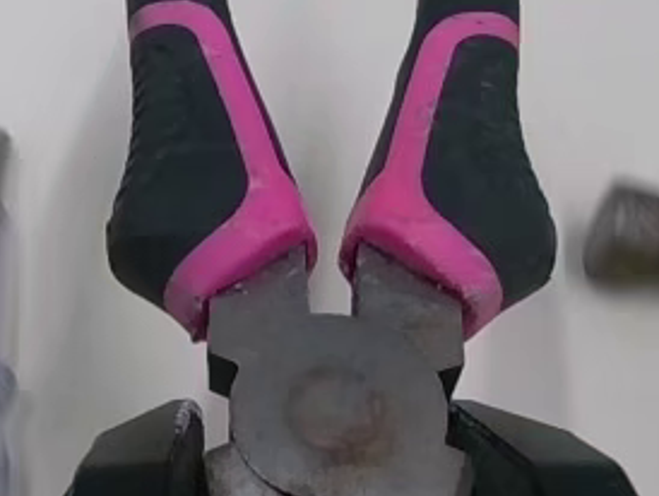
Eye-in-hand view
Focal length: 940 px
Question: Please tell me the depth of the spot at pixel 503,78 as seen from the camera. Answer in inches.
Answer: Approximately 4.6 inches.

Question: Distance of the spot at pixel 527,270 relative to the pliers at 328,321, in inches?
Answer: Around 1.0 inches.

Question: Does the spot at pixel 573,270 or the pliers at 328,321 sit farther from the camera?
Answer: The spot at pixel 573,270 lies farther out.

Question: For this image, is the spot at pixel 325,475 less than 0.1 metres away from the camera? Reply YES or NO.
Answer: YES.

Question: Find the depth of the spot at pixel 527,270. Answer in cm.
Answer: I'd say 10.5 centimetres.

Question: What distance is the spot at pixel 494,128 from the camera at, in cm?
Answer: 11.2 centimetres, roughly.

